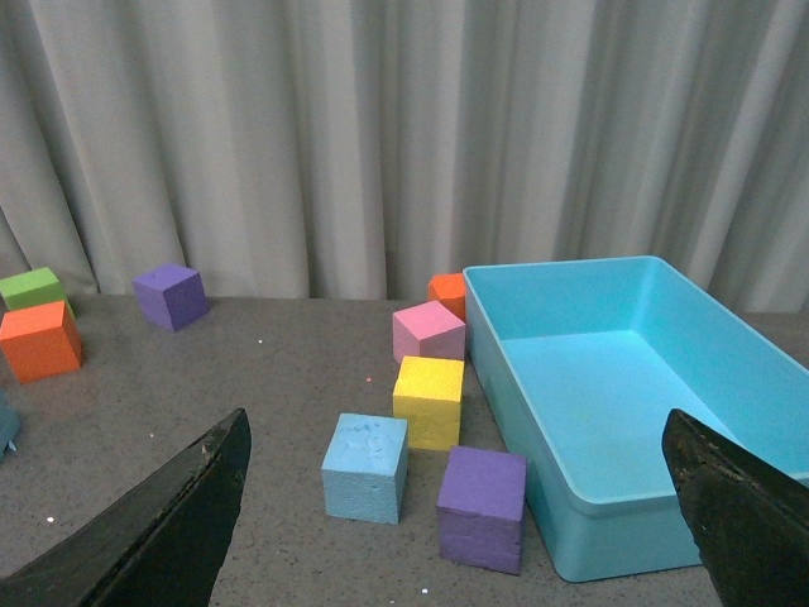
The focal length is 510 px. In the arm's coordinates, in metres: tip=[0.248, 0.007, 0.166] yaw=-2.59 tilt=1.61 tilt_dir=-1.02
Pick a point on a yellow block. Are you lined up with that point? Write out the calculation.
Yellow block: pixel (431, 382)
Going straight down, the gripper lands: below the image
Offset right in the image: about 0.010 m
Offset up in the image: about 0.289 m
Image right, in the arm's axes = (cos(yaw), sin(yaw)) = (cos(-2.59), sin(-2.59)) = (-0.852, -0.524)
Image up, in the arm's axes = (-sin(yaw), cos(yaw)) = (0.524, -0.852)
Move = offset right * image right + offset up * image up = 0.010 * (-0.852, -0.524) + 0.289 * (0.524, -0.852) = (0.143, -0.251) m
Target = tip + move = (0.248, 0.007) + (0.143, -0.251) = (0.391, -0.244) m
Distance to move = sqrt(0.143^2 + (-0.251)^2) = 0.289 m
Lined up (within 0.02 m)? 0.289 >= 0.02, so no
